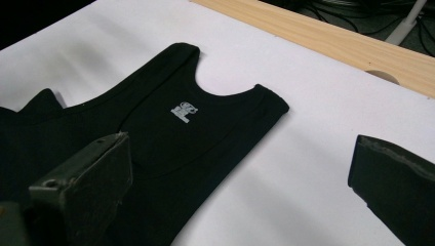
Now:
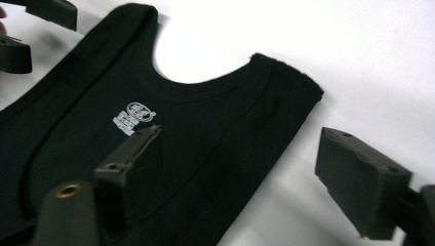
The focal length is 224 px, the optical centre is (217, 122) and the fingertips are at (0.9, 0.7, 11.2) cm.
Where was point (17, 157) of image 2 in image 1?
[111, 124]
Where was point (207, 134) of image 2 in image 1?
[227, 123]
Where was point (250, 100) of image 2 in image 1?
[252, 108]
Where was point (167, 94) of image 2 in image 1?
[205, 99]
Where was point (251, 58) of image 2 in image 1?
[255, 86]
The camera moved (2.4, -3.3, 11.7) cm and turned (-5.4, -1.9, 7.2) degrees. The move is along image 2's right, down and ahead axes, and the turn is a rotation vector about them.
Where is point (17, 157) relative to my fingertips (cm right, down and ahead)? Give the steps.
Match in image 1: (111, 124)
Lens distortion: small
Corrected for the turn = (111, 124) rotated by (5.4, 1.9, -7.2) degrees = (120, 116)
Parallax in x = 120 - 17 = 103 px
Pixels from centre = 120 - 217 = -97 px
Depth = (focal length * move right - pixels from centre * move ahead) / parallax = (224 * 2.4 - (-97) * 11.7) / 103 = (537.6 - (-1134.9)) / 103 = 1672.5 / 103 = 16.2 cm
Right of the camera = (x - centre x) * depth / focal length = (17 - 217) * 16.2 / 224 = -14.5 cm
Down from the camera = (y - centre y) * depth / focal length = (157 - 122) * 16.2 / 224 = 2.5 cm
Offset = (right, down, depth) - fingertips = (-14.5, 2.5, 16.2) - (0.9, 0.7, 11.2) = (-15.4, 1.8, 5.0) cm
Would the fingertips close on that exact spot? no
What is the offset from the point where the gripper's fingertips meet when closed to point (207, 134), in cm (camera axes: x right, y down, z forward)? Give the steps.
Match in image 1: (227, 123)
Lens distortion: small
Corrected for the turn = (227, 123) rotated by (5.4, 1.9, -7.2) degrees = (233, 100)
Parallax in y = 100 - 134 = -34 px
Pixels from centre = 100 - 122 = -22 px
Depth = (focal length * move down - pixels from centre * move ahead) / parallax = (224 * (-3.3) - (-22) * 11.7) / (-34) = (-739.2 - (-257.4)) / (-34) = -481.8 / (-34) = 14.2 cm
Right of the camera = (x - centre x) * depth / focal length = (207 - 217) * 14.2 / 224 = -0.6 cm
Down from the camera = (y - centre y) * depth / focal length = (134 - 122) * 14.2 / 224 = 0.8 cm
Offset = (right, down, depth) - fingertips = (-0.6, 0.8, 14.2) - (0.9, 0.7, 11.2) = (-1.5, 0.1, 3.0) cm
Would the fingertips close on that exact spot? no
